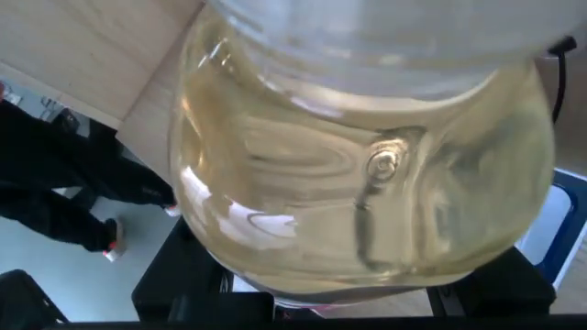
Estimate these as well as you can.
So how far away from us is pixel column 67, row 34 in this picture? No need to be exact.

48 cm

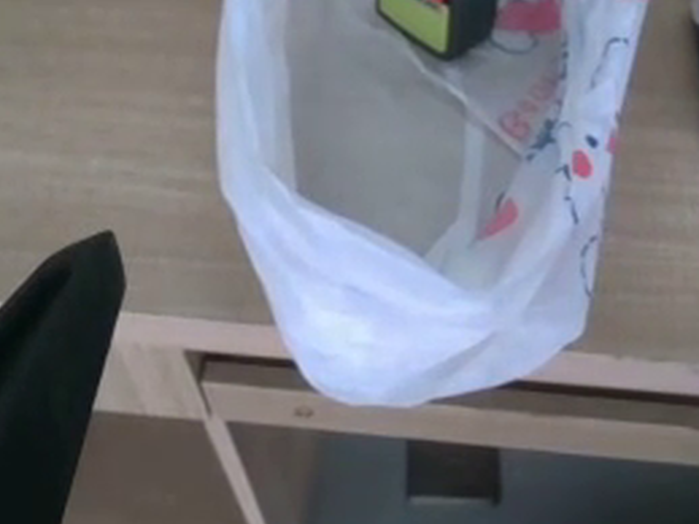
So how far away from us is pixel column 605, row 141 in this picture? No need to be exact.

34 cm

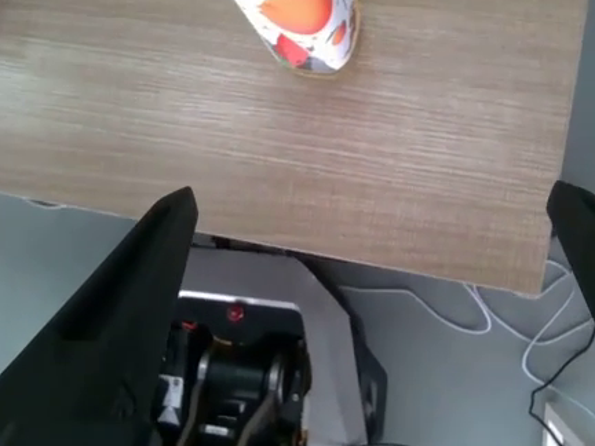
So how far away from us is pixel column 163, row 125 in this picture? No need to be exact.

38 cm

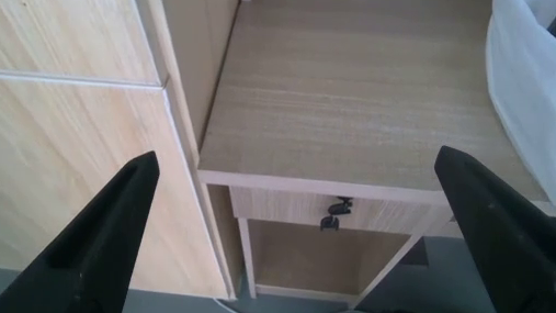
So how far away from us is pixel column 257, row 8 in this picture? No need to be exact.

58 cm

